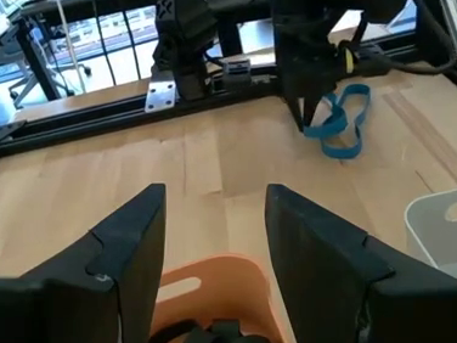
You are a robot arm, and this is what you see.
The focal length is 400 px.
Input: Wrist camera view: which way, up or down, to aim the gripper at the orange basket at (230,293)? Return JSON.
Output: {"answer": "down"}
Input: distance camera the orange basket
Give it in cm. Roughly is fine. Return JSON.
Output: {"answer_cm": 30}
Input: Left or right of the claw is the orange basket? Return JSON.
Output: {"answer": "right"}
